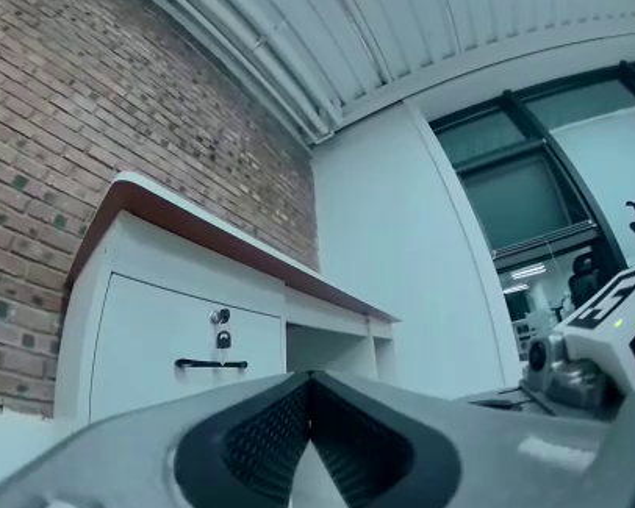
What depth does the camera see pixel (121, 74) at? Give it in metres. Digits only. 0.72
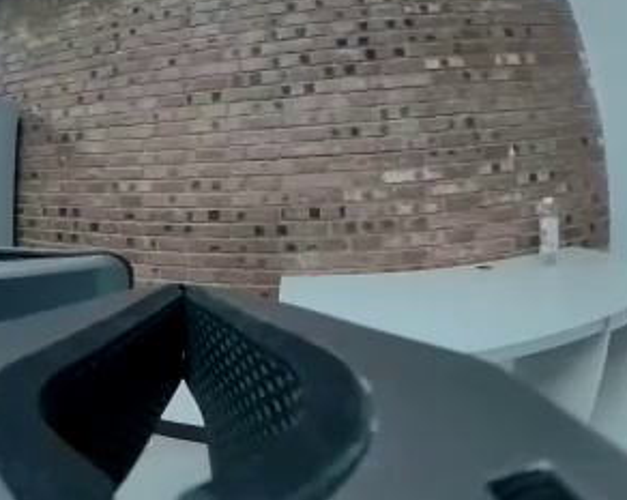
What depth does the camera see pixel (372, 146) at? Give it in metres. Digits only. 1.21
